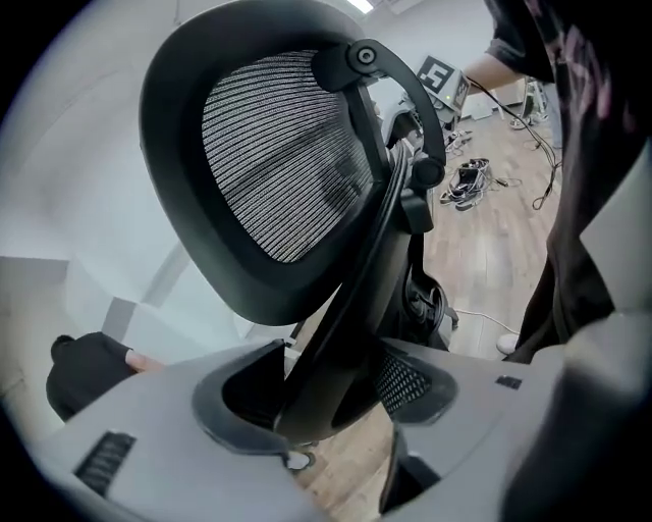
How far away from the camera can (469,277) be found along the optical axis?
2.731 ft

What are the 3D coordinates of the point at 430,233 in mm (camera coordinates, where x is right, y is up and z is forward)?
(997, 255, 1309)

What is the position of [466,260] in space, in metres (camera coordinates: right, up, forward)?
(1.036, -0.001, 0.916)

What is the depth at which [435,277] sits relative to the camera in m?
1.04

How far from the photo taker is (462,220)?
3.646 feet

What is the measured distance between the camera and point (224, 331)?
123.7cm

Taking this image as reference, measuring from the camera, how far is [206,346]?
3.285 feet

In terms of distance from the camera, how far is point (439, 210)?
137.5 centimetres

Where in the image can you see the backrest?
(276,163)

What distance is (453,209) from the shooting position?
1.24 meters

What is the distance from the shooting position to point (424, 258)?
1214mm
